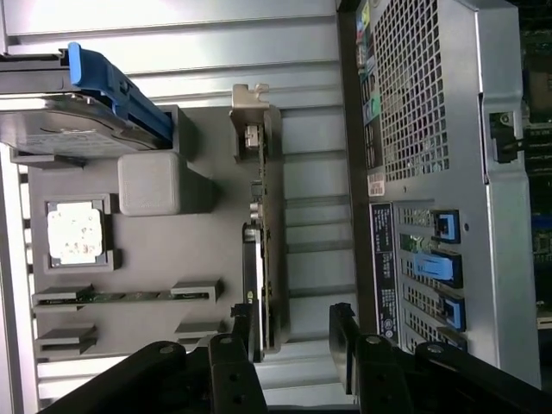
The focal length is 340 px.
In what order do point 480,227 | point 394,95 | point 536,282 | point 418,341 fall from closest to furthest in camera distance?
point 480,227, point 394,95, point 418,341, point 536,282

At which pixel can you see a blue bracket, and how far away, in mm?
[105,78], 145 mm

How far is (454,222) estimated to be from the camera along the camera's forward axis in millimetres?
153

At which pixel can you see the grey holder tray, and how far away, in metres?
(156, 185), 0.153 metres

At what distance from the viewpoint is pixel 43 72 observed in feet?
0.466

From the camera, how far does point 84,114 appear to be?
6.23 inches

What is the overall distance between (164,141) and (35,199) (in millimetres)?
136

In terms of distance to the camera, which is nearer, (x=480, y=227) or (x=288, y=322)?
(x=480, y=227)

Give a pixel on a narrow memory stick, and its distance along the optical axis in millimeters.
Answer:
[122, 297], 276 millimeters

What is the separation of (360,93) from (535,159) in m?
0.157

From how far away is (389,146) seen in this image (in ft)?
0.760

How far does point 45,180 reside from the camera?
0.946ft

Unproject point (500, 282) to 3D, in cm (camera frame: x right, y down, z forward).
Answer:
(8.8, 2.8, 13.1)

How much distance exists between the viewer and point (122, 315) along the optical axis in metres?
0.294

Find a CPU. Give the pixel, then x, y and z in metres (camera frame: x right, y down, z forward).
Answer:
[76, 234], at (-0.163, 0.019, 0.276)

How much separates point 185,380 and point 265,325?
134mm

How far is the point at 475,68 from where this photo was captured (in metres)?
0.132

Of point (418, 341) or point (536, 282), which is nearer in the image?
point (418, 341)

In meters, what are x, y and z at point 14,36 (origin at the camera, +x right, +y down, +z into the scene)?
(-0.228, -0.153, 0.294)

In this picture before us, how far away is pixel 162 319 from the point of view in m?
0.295

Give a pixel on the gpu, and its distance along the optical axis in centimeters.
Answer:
[266, 234], 22.2 centimeters

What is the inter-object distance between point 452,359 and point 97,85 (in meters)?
0.163
